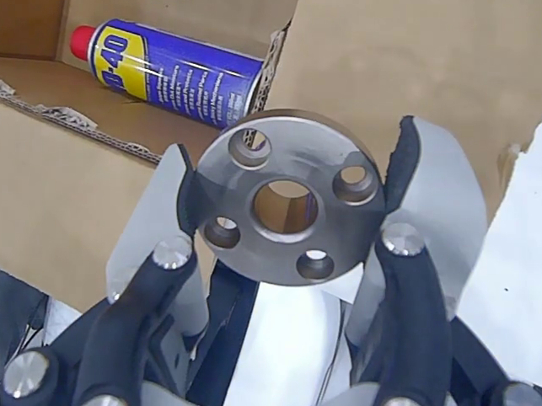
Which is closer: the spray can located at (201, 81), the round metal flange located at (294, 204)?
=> the round metal flange
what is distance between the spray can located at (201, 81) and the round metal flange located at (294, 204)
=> about 213 mm
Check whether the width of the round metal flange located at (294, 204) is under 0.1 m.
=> yep
